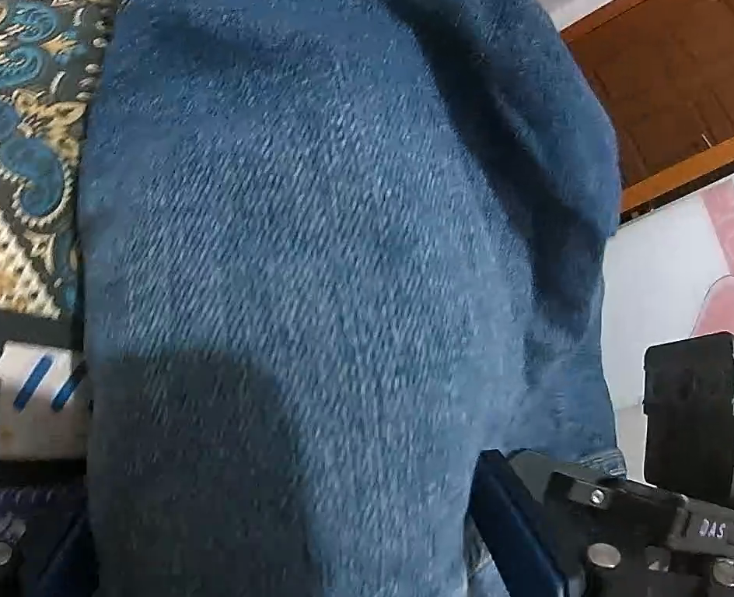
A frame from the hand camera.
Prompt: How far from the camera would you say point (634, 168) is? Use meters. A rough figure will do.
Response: 1.50 m

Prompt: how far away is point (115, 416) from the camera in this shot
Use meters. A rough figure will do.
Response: 0.07 m

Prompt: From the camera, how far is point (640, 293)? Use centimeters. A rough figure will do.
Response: 107 cm

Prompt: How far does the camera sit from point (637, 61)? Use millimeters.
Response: 1473 mm

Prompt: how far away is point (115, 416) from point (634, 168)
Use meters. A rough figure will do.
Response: 1.83 m

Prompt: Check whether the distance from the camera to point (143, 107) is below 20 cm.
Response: yes

